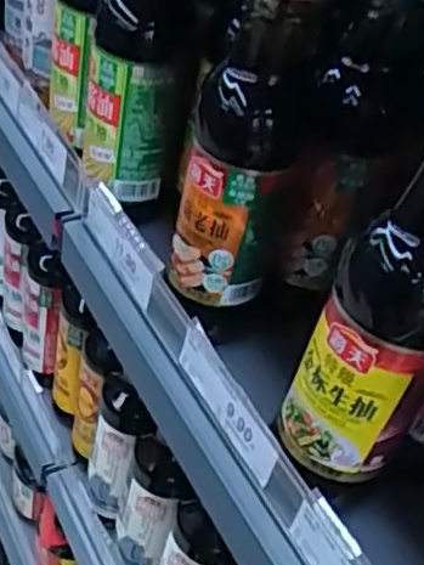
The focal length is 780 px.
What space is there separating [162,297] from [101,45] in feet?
0.583

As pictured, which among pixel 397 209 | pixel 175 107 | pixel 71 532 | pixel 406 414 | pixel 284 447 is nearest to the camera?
pixel 397 209

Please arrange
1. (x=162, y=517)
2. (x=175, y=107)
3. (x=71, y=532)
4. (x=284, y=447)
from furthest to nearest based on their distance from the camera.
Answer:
(x=71, y=532), (x=162, y=517), (x=175, y=107), (x=284, y=447)

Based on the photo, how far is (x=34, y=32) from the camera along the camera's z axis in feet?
2.107

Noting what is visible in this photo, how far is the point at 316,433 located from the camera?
0.384 metres

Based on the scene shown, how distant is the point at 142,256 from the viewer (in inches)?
20.03

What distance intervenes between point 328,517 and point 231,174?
7.22 inches

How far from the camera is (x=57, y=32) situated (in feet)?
1.888

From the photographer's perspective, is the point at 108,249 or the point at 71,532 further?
the point at 71,532

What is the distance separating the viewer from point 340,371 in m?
0.358

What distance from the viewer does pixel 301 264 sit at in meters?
0.504

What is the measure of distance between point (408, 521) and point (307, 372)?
119 mm

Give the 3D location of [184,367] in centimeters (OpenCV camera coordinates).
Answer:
(-1.7, 5.3, 47.9)

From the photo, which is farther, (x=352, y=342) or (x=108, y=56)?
(x=108, y=56)

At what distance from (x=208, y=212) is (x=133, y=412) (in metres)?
0.254

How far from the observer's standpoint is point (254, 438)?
428mm

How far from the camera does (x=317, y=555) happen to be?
1.268 feet

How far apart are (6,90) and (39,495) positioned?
56.5cm

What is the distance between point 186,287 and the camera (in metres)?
0.478

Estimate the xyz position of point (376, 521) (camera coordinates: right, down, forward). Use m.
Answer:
(0.090, 0.132, 0.428)

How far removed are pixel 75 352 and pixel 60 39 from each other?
305mm

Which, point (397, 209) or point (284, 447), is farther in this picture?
point (284, 447)

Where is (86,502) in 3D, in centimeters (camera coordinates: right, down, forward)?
(-12.2, 21.7, 74.0)
